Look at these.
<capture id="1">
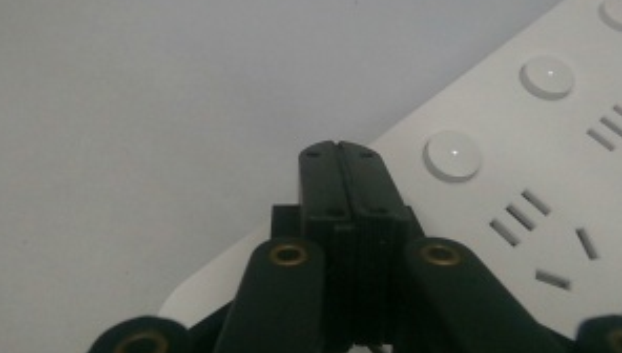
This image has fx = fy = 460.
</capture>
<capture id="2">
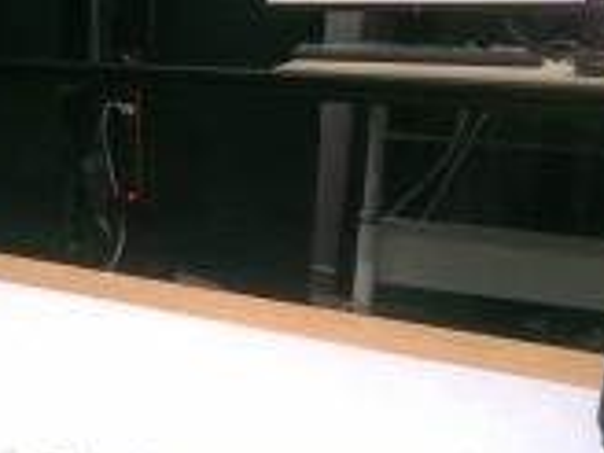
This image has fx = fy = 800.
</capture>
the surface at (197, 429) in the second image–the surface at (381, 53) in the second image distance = 135.7 cm.
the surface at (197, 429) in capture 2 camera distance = 36.3 cm.
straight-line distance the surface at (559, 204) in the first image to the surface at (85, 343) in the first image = 13.2 cm.
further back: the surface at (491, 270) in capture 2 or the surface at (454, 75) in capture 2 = The surface at (491, 270) in capture 2.
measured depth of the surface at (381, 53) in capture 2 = 163.4 cm.
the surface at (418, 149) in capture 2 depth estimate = 217.7 cm.
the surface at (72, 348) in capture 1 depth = 12.4 cm.
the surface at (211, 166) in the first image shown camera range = 15.3 cm.
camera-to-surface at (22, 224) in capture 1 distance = 13.9 cm.
